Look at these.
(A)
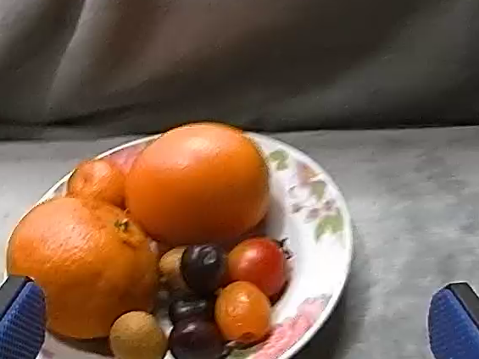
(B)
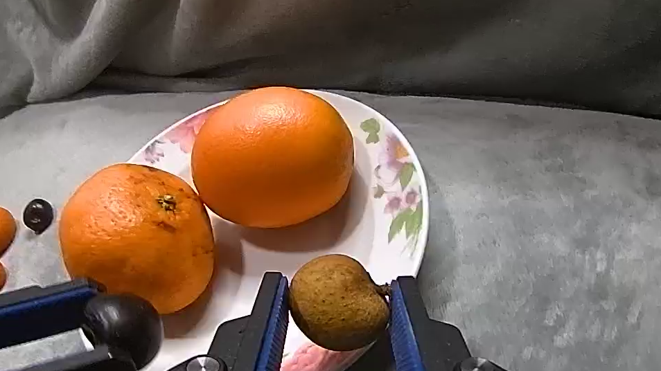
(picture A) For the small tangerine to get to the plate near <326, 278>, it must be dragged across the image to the right.
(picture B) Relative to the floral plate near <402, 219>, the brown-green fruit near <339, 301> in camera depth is closer.
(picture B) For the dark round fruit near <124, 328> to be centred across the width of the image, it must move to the right.
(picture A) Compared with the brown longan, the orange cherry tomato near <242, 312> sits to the right in the photo.
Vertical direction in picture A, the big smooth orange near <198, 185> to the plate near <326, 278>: down.
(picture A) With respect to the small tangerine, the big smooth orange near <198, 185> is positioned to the right in the frame.
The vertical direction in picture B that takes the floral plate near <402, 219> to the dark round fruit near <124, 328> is down.
